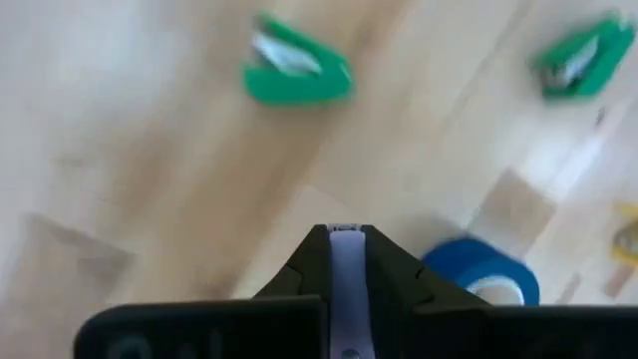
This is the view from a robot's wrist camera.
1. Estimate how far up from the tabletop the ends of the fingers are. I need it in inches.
around 1.4 inches
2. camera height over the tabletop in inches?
around 5.1 inches
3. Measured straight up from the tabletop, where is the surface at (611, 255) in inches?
around 0.0 inches
